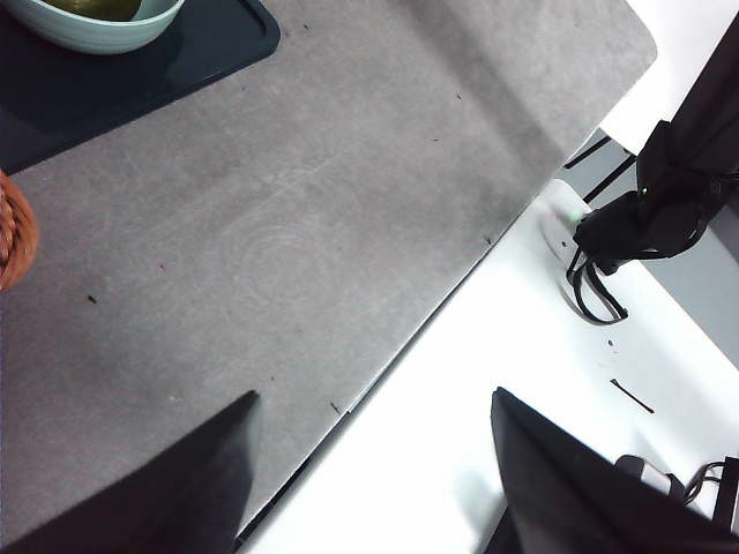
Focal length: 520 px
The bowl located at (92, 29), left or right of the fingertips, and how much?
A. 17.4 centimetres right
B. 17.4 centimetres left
B.
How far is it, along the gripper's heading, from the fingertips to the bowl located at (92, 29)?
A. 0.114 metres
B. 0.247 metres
B.
